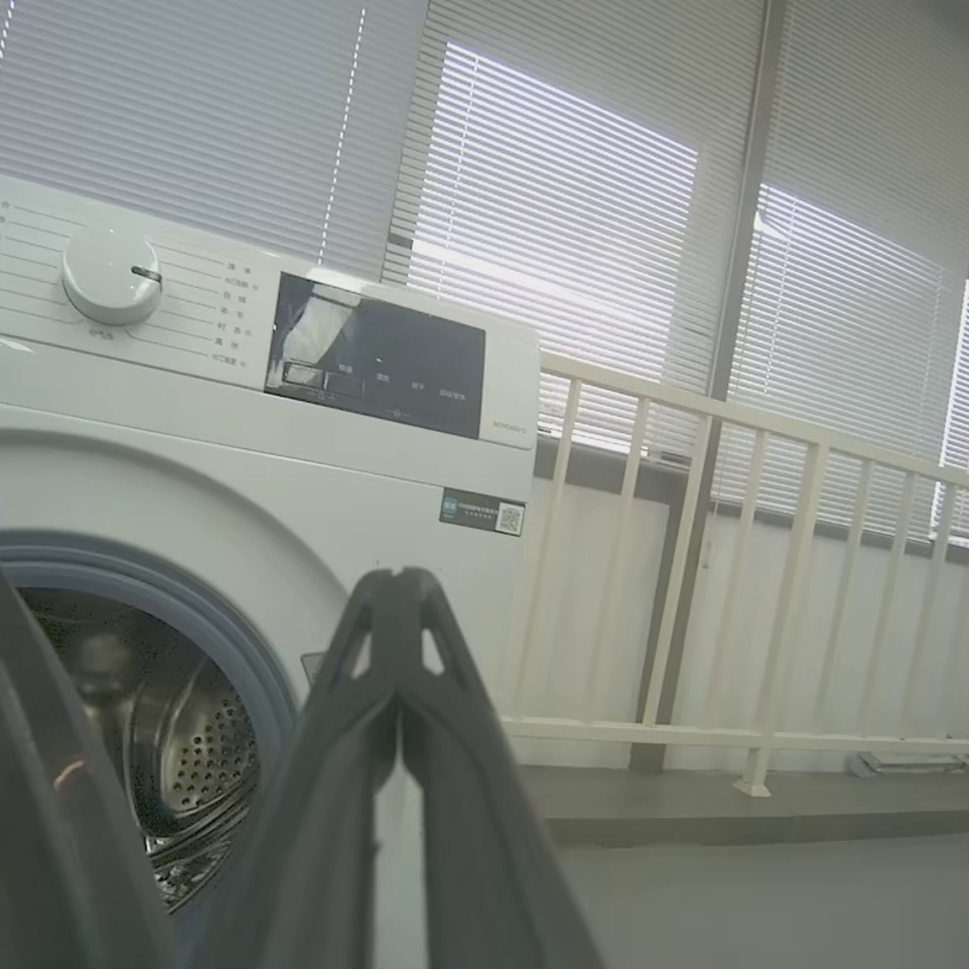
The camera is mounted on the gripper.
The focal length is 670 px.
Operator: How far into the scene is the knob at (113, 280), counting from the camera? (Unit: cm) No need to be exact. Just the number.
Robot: 38
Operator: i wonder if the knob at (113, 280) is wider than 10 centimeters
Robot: nope
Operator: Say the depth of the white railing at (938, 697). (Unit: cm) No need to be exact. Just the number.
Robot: 147
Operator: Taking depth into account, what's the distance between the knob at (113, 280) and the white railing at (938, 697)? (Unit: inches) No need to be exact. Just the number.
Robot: 73
